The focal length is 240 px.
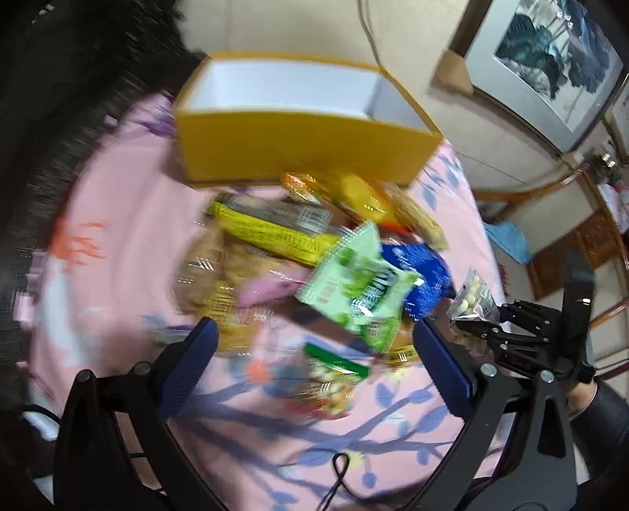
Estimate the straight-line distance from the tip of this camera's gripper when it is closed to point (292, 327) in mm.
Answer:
115

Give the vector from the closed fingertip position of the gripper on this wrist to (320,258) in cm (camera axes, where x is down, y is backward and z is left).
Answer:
(-2.8, -7.5, -0.5)

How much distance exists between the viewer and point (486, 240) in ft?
1.14

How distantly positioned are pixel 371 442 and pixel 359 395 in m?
0.06

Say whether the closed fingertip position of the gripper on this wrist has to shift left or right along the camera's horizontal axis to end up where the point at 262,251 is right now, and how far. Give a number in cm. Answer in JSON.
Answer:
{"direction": "left", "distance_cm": 4.7}

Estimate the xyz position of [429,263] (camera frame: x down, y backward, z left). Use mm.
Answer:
(15, -249, -129)

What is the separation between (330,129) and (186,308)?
0.771ft

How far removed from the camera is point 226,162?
25.8 cm

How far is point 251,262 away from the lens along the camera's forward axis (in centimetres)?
20.8

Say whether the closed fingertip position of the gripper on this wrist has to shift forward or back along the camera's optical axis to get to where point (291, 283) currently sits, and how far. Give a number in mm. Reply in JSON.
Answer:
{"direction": "forward", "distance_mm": 62}

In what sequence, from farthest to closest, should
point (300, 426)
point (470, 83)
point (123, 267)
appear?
point (470, 83) > point (123, 267) > point (300, 426)

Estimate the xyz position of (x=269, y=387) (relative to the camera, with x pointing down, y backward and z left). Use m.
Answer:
(0.133, -0.203, 0.043)

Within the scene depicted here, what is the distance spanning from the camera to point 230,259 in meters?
0.22

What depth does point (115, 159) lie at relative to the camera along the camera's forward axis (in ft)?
0.96

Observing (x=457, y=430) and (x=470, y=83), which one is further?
(x=470, y=83)

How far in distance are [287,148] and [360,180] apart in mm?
91

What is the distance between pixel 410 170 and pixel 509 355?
0.27 meters

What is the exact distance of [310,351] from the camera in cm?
21.6

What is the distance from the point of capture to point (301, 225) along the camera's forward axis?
0.23 metres

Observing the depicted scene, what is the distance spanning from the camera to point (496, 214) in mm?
731

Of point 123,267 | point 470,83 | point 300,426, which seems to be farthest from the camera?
point 470,83

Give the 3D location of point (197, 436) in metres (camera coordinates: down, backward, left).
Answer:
(0.182, -0.163, 0.114)

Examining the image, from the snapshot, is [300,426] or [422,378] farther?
[422,378]

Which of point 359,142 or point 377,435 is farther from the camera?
point 359,142

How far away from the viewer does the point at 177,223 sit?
264 millimetres

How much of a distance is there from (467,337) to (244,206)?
280 millimetres

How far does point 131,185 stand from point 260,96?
0.923 feet
